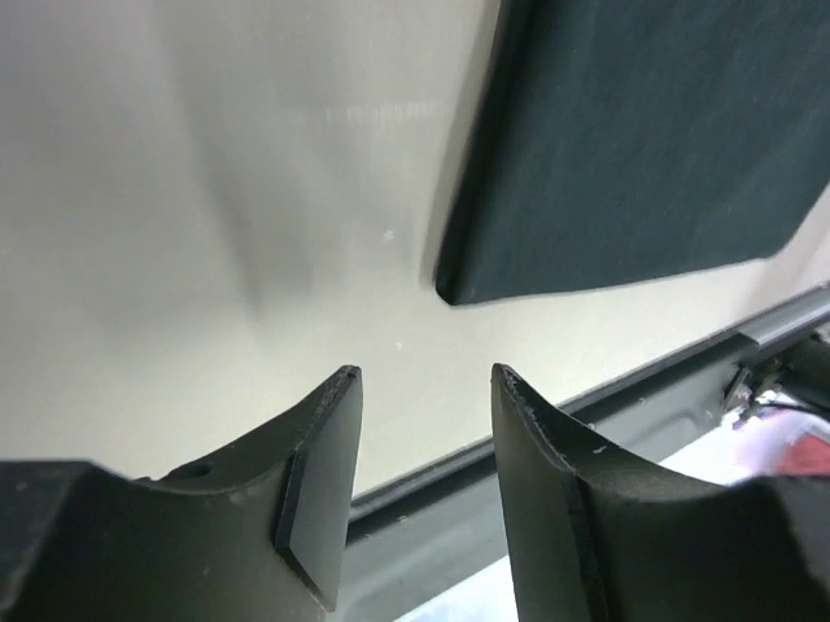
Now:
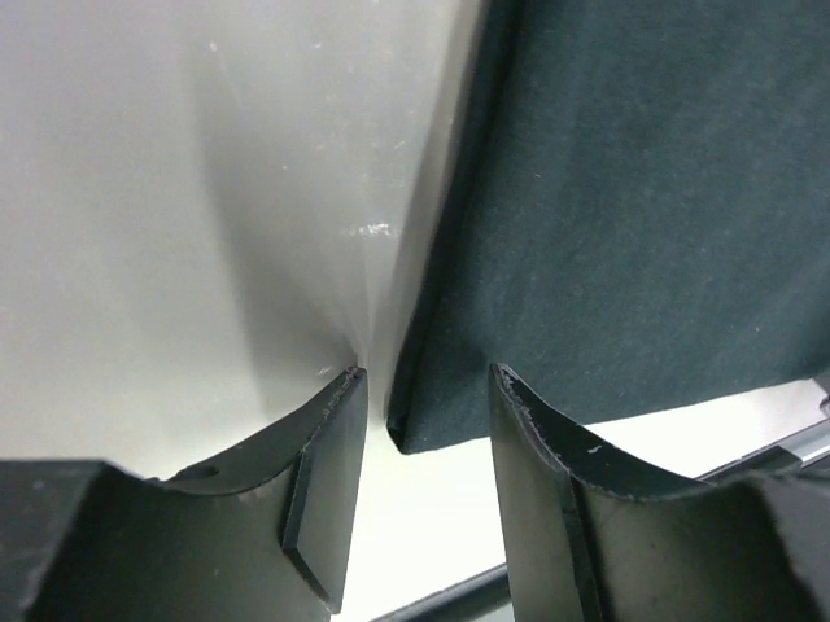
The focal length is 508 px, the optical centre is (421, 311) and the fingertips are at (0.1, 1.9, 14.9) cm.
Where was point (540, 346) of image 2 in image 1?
[560, 215]
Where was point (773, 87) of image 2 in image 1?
out of view
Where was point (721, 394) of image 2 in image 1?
[700, 268]
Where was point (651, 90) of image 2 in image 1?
out of view
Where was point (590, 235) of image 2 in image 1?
[603, 115]
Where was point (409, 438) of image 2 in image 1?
[457, 291]
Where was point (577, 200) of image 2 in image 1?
[596, 79]
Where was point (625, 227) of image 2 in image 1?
[631, 108]
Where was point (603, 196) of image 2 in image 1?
[616, 79]
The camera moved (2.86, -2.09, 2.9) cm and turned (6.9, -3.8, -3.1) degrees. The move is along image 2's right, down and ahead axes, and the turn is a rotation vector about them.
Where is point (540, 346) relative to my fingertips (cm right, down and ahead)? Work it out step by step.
In image 1: (560, 215)
Lens distortion: small
Corrected for the turn = (560, 215) rotated by (-6.9, 3.8, 3.1) degrees = (598, 284)
Shift in y = 284 − 346 = -62 px
Pixels from centre = 284 − 311 = -27 px
Depth = (focal length × move down − pixels from centre × move ahead) ÷ shift = (508 × (-2.09) − (-27) × 2.9) ÷ (-62) = (-1061.72 − (-78.3)) ÷ (-62) = -983.42 ÷ (-62) = 15.9 cm
Right of the camera = (x − centre x) × depth ÷ focal length = (540 − 421) × 15.9 ÷ 508 = 3.7 cm
Down from the camera = (y − centre y) × depth ÷ focal length = (346 − 311) × 15.9 ÷ 508 = 1.1 cm
From the fingertips = (right, down, depth) − fingertips = (3.7, 1.1, 15.9) − (0.1, 1.9, 14.9) = (3.6, -0.8, 1.0) cm
If I closed now, would that point be between the fingertips? maybe
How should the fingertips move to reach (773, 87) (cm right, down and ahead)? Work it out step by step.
In image 1: out of view, so can't triangulate
Estimated depth ≈ 15.0 cm
Right of the camera = (x − centre x) × depth ÷ focal length = (773 − 421) × 15.0 ÷ 508 = 10.4 cm
Down from the camera = (y − centre y) × depth ÷ focal length = (87 − 311) × 15.0 ÷ 508 = -6.6 cm
From the fingertips = (right, down, depth) − fingertips = (10.4, -6.6, 15.0) − (0.1, 1.9, 14.9) = (10.3, -8.5, 0.1) cm
If I closed now, would that point be between the fingertips? no
